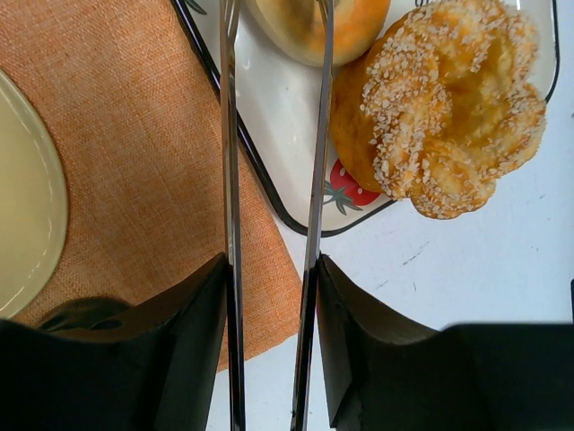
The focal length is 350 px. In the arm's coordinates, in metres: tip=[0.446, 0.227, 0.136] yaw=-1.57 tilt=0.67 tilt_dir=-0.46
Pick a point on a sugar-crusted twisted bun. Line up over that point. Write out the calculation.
Sugar-crusted twisted bun: pixel (437, 112)
Spot straight below the gripper: (232, 207)
Gap right in the image ≈ 0.128 m
Gap up in the image ≈ 0.062 m
Image right, in the arm's axes = (cos(yaw), sin(yaw)) = (cos(-1.57), sin(-1.57)) = (0.001, -1.000)
Image up, in the arm's axes = (-sin(yaw), cos(yaw)) = (1.000, 0.001)
Move = gap right × image right + gap up × image up = 0.128 × (0.001, -1.000) + 0.062 × (1.000, 0.001) = (0.062, -0.128) m
New position = tip + move = (0.446, 0.227) + (0.062, -0.128) = (0.508, 0.099) m
Length of the move = √(0.062² + (-0.128)²) = 0.142 m
Lined up before the move (within 0.02 m)? 0.142 ≥ 0.02, so no
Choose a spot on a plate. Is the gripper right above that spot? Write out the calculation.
Plate: pixel (278, 89)
Spot straight below the gripper: (232, 207)
Gap right in the image ≈ 0.038 m
Gap up in the image ≈ 0.075 m
Image right, in the arm's axes = (cos(yaw), sin(yaw)) = (cos(-1.57), sin(-1.57)) = (0.001, -1.000)
Image up, in the arm's axes = (-sin(yaw), cos(yaw)) = (1.000, 0.001)
Move = gap right × image right + gap up × image up = 0.038 × (0.001, -1.000) + 0.075 × (1.000, 0.001) = (0.075, -0.038) m
New position = tip + move = (0.446, 0.227) + (0.075, -0.038) = (0.521, 0.189) m
Length of the move = √(0.075² + (-0.038)²) = 0.084 m
Lined up (within 0.02 m)? 0.084 ≥ 0.02, so no
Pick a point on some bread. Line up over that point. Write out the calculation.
Bread: pixel (291, 22)
Spot straight below the gripper: (232, 207)
Gap right in the image ≈ 0.034 m
Gap up in the image ≈ 0.108 m
Image right, in the arm's axes = (cos(yaw), sin(yaw)) = (cos(-1.57), sin(-1.57)) = (0.001, -1.000)
Image up, in the arm's axes = (-sin(yaw), cos(yaw)) = (1.000, 0.001)
Move = gap right × image right + gap up × image up = 0.034 × (0.001, -1.000) + 0.108 × (1.000, 0.001) = (0.108, -0.034) m
New position = tip + move = (0.446, 0.227) + (0.108, -0.034) = (0.554, 0.193) m
Length of the move = √(0.108² + (-0.034)²) = 0.113 m
Lined up before the move (within 0.02 m)? 0.113 ≥ 0.02, so no
